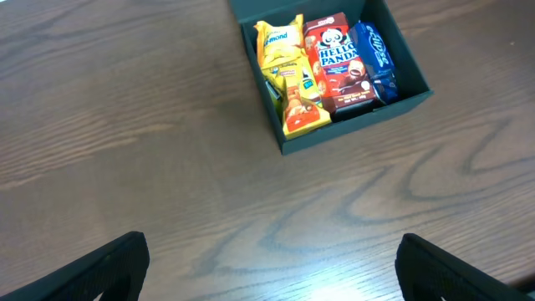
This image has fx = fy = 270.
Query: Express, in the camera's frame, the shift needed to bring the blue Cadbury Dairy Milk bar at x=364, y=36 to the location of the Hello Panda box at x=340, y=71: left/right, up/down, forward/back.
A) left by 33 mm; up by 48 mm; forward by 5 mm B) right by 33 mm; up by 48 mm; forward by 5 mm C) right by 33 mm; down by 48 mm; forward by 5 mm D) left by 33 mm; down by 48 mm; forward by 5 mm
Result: D
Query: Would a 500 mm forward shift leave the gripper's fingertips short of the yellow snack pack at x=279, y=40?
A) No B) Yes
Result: A
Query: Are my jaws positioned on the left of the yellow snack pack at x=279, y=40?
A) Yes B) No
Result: A
